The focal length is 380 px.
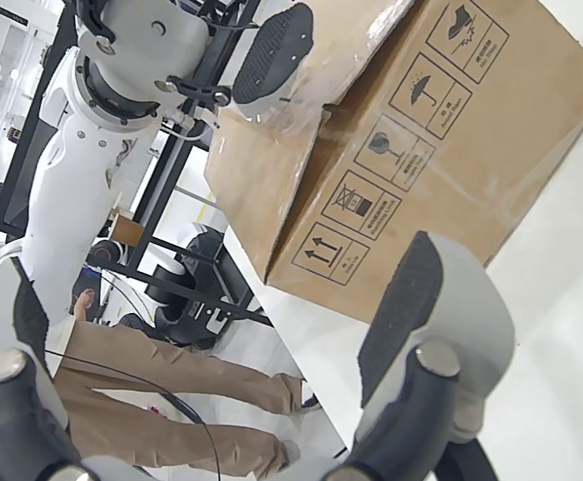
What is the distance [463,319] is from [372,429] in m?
0.029

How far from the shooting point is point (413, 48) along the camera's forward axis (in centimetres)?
22.9

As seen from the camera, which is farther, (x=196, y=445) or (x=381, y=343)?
(x=196, y=445)

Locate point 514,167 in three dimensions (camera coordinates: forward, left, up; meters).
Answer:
(0.289, -0.156, 0.049)

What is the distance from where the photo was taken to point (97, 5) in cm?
18.7

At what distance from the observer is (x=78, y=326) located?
879 millimetres

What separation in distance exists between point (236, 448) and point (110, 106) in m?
0.930

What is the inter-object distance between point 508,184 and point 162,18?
261 mm

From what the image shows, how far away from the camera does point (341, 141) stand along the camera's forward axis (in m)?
0.250

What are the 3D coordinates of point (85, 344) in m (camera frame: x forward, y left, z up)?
(0.864, 0.496, -0.264)

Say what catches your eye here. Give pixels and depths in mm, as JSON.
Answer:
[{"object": "box", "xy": [428, 117], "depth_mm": 252}]

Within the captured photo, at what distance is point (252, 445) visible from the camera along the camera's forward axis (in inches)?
38.82

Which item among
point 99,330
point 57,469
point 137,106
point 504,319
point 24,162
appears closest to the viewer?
point 57,469

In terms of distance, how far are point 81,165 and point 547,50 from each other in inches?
14.36

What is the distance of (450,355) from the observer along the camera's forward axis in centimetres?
8.0

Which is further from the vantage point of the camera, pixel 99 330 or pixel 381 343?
pixel 99 330

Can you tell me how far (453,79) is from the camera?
0.806ft

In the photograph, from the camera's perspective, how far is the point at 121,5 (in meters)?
0.198
